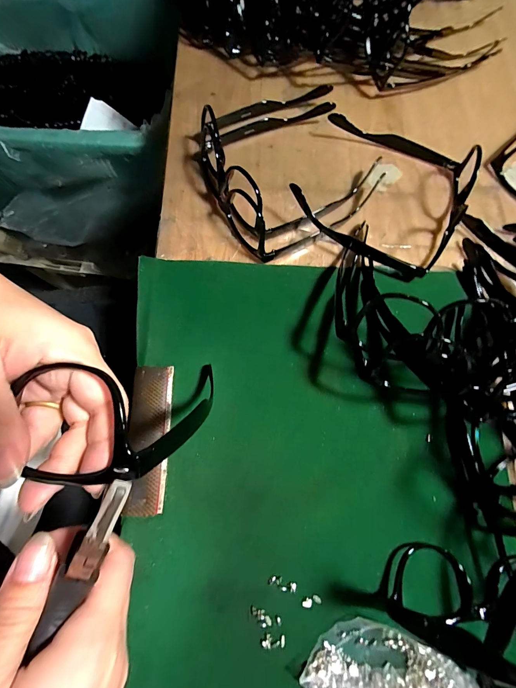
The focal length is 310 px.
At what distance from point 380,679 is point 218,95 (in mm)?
558

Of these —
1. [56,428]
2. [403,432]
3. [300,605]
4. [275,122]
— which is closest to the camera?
[56,428]

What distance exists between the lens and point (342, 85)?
0.374 metres

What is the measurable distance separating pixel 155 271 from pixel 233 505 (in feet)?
0.719

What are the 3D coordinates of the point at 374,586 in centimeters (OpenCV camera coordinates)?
(8.9, 18.5, 23.5)

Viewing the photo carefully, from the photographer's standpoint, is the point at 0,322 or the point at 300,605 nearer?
the point at 0,322

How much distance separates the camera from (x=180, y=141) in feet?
1.151

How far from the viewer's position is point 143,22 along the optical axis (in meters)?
0.662

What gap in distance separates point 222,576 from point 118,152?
1.918 feet

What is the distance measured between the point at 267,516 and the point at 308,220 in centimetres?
27.6

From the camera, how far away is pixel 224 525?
0.245 m

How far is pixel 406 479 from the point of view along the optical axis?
256mm

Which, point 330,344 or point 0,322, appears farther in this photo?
point 330,344

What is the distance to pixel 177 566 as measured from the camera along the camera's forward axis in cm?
23.6

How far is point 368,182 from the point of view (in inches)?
13.15

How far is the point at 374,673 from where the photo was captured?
22.0 centimetres

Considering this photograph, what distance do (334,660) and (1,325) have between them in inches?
11.80

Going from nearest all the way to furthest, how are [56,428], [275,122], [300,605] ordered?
[56,428]
[300,605]
[275,122]

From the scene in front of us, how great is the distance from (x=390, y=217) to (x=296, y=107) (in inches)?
6.72

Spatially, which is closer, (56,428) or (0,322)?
(0,322)

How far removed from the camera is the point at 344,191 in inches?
13.15

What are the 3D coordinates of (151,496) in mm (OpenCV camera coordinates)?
(-85, 122, 247)

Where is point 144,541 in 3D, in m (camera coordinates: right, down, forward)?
(-0.089, 0.155, 0.241)
